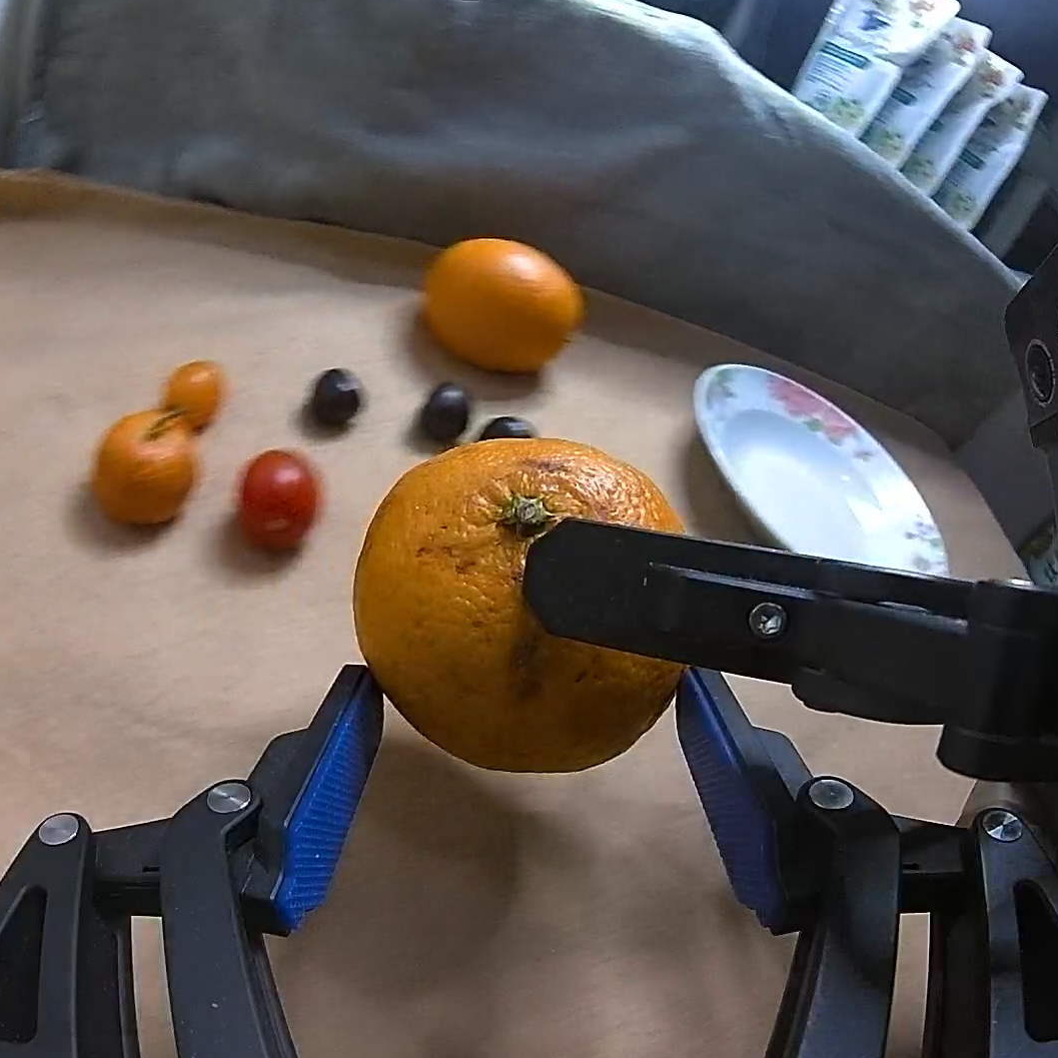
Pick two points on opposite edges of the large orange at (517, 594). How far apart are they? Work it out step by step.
Actual size ≈ 6.5 cm
Opposite edges: (516, 771), (518, 439)
Size in pixels = √((518 - 516)² + (771 - 439)²) = 332 px
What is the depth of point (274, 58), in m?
0.237
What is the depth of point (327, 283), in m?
0.298
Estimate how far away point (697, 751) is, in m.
0.107
